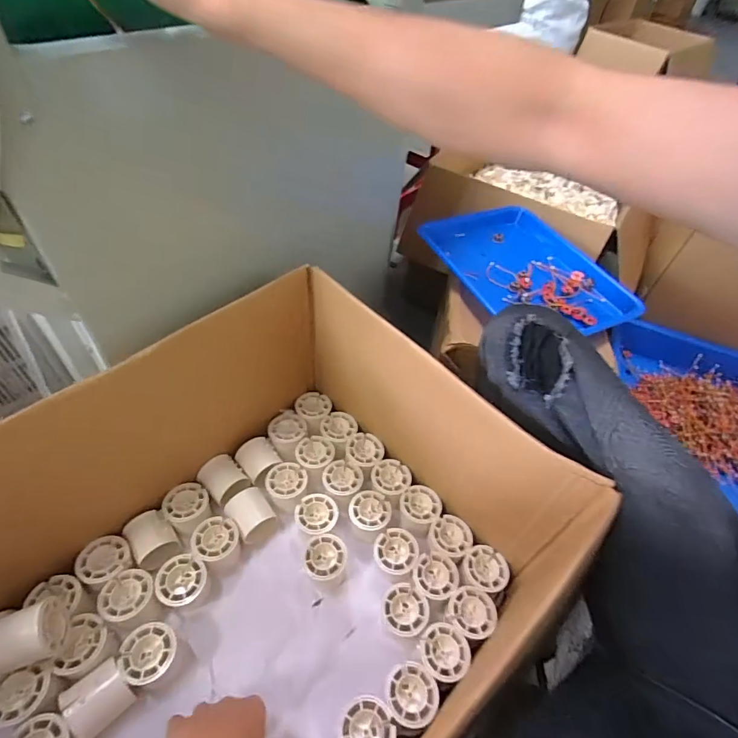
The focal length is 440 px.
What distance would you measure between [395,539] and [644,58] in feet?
7.439

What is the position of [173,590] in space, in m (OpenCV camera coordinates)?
(-0.227, 0.258, 0.506)

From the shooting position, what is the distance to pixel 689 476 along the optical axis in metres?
0.390

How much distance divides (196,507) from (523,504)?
40.5 centimetres

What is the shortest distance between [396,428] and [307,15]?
455 mm

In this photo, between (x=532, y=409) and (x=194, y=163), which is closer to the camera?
(x=532, y=409)

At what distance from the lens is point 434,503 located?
599 mm

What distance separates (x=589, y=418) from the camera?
0.402 metres

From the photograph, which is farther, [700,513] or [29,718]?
[29,718]

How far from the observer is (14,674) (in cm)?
43.6

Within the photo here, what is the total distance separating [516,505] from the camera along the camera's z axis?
457 mm

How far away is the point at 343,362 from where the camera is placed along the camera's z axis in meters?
0.618

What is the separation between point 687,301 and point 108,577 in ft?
4.314

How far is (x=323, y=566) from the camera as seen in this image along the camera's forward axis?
0.533 m

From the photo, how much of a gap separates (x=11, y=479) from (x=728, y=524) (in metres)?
0.638

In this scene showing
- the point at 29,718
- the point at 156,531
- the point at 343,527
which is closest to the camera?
the point at 29,718

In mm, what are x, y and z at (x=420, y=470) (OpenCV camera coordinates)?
(73, 143, 612)

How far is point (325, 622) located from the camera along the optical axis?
528 mm

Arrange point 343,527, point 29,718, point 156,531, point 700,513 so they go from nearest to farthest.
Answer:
point 700,513 → point 29,718 → point 156,531 → point 343,527

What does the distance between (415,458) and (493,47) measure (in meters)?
0.462

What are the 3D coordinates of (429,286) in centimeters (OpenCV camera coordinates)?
(17.6, -24.1, 127.2)

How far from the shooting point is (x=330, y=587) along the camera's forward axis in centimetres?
55.8

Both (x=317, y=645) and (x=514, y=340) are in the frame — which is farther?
(x=317, y=645)
